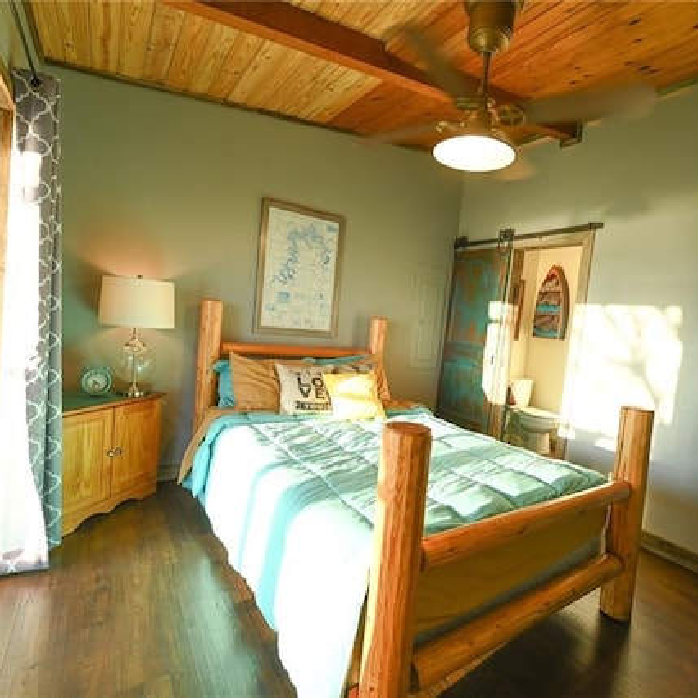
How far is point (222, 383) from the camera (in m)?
2.963
